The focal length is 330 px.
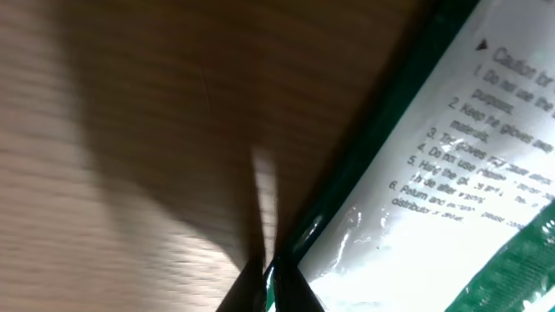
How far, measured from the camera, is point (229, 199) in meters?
0.08

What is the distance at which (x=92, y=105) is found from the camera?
2.54 inches

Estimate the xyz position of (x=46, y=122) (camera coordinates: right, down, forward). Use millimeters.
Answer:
(-47, -7, 65)

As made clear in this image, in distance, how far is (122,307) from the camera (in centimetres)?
9.5

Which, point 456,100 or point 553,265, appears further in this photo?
point 553,265

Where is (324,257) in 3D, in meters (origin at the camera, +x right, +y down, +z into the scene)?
(0.013, 0.027, 0.087)

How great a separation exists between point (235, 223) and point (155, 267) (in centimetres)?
2.7

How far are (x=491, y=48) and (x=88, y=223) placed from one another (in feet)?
0.31

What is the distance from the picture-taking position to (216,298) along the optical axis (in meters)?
0.10

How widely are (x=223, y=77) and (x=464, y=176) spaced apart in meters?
0.06

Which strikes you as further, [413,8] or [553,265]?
[553,265]

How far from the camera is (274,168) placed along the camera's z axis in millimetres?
76

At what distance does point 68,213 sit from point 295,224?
5.6cm

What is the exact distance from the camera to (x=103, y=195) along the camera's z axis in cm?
7.5

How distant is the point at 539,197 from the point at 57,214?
0.387ft

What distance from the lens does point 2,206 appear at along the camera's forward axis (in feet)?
0.24

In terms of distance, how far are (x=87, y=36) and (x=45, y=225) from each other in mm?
49

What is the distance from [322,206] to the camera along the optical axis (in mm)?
80

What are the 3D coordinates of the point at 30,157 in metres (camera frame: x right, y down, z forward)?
(-0.053, 0.000, 0.068)

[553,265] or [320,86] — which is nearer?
[320,86]

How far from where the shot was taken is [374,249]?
86 mm
